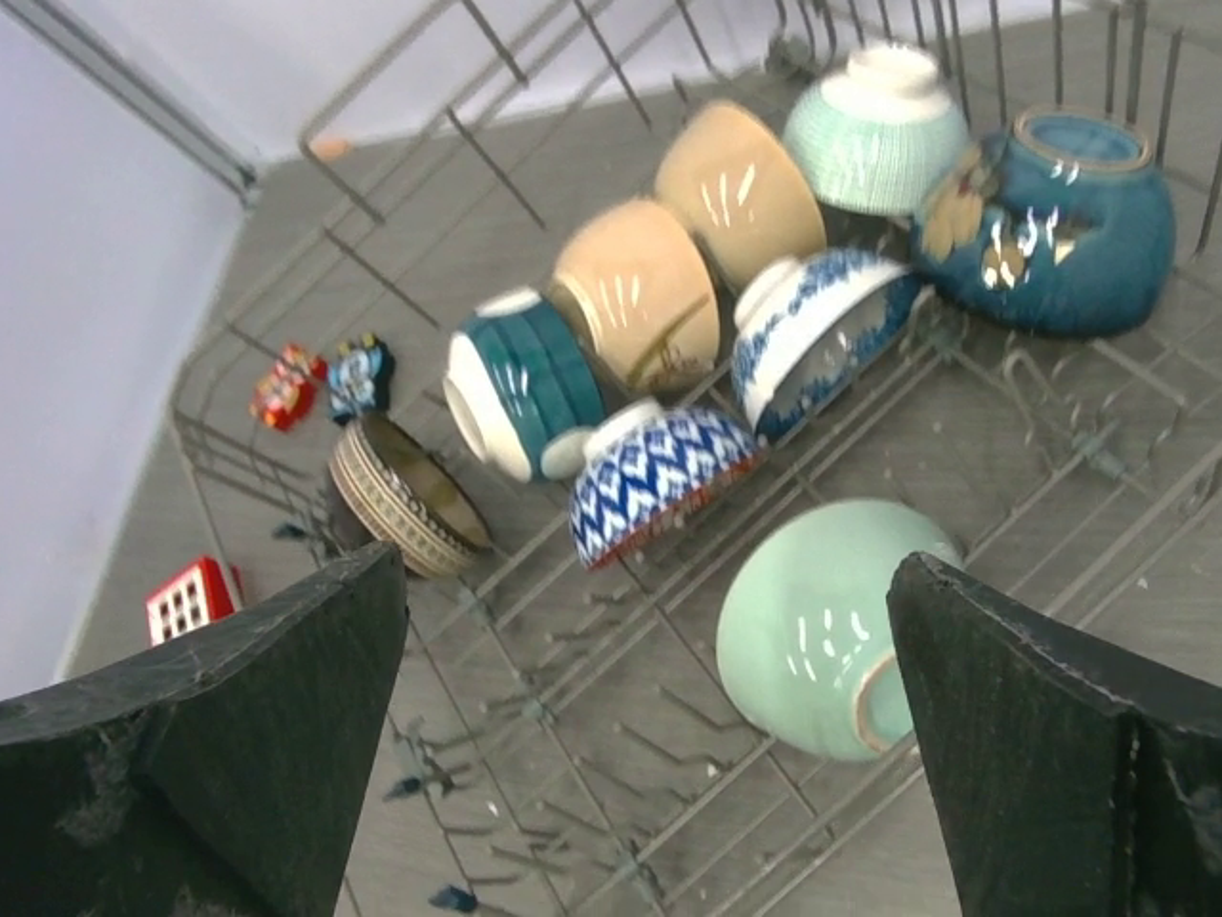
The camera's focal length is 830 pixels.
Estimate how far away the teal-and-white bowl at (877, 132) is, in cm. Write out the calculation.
True span ≈ 8.9 cm
Edges: (813, 189), (941, 83)
Span in the image = √((941 − 813)² + (189 − 83)²) = 166 px
Depth = focal length × true span ÷ span in the image = 830 × 8.9 ÷ 166 = 44.5 cm
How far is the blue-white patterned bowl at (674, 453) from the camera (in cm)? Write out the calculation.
True span ≈ 9.5 cm
Edges: (569, 520), (727, 415)
Span in the image = √((727 − 569)² + (520 − 415)²) = 190 px
Depth = focal length × true span ÷ span in the image = 830 × 9.5 ÷ 190 = 41.5 cm
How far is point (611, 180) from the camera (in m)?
0.66
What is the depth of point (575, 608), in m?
0.52
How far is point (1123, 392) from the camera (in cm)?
43.9
